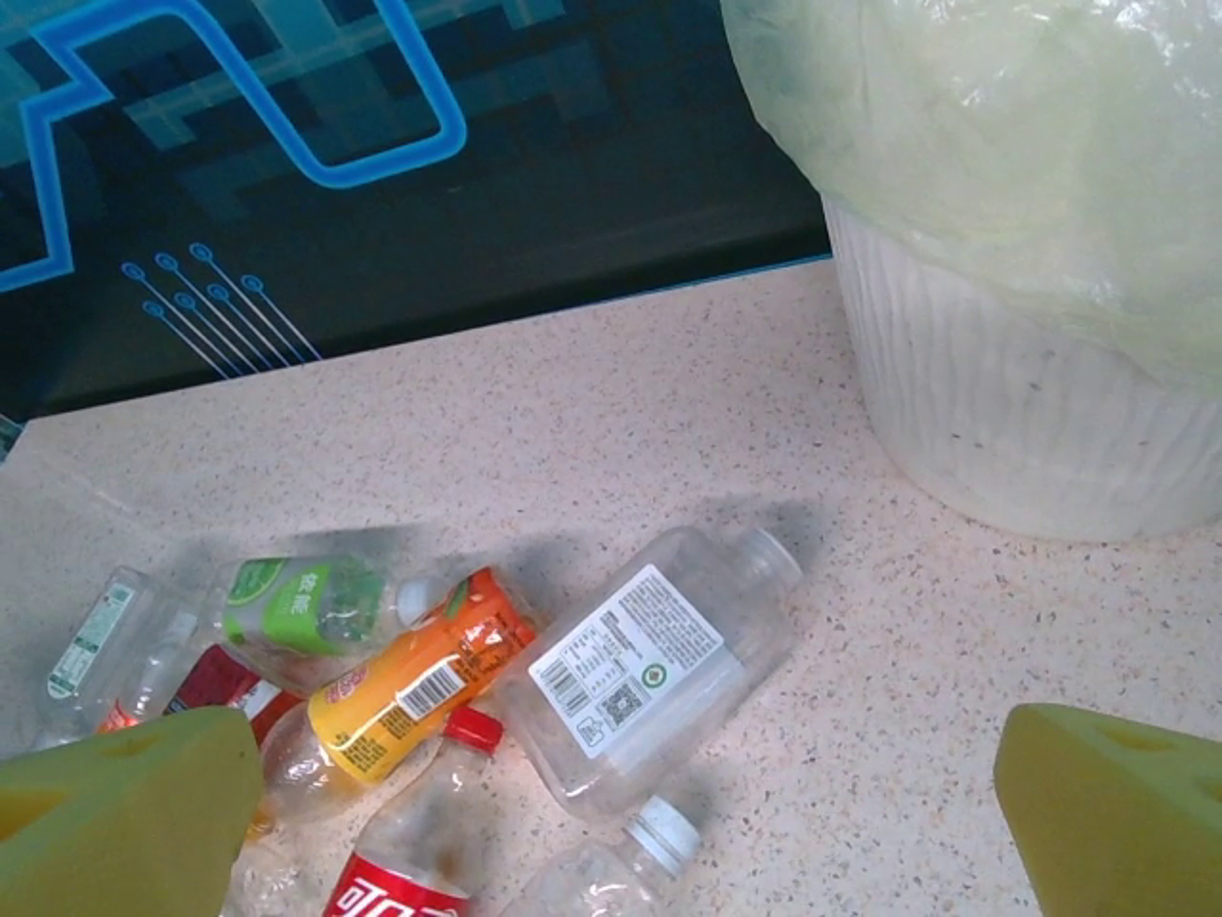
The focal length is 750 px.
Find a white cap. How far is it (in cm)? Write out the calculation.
Pixel: (659, 826)
Edge pixels: (641, 810), (690, 857)
Span in the image = √((690 − 641)² + (857 − 810)²) = 68 px
True span ≈ 3.0 cm
Depth = focal length × true span ÷ span in the image = 750 × 3.0 ÷ 68 = 33.1 cm
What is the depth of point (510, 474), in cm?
52.6
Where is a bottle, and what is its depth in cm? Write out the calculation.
Pixel: (608, 702)
Edge pixels: (538, 769), (776, 543)
Span in the image = √((776 − 538)² + (769 − 543)²) = 328 px
True span ≈ 16.1 cm
Depth = focal length × true span ÷ span in the image = 750 × 16.1 ÷ 328 = 36.8 cm
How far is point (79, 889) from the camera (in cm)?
6.4
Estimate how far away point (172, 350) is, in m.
0.69
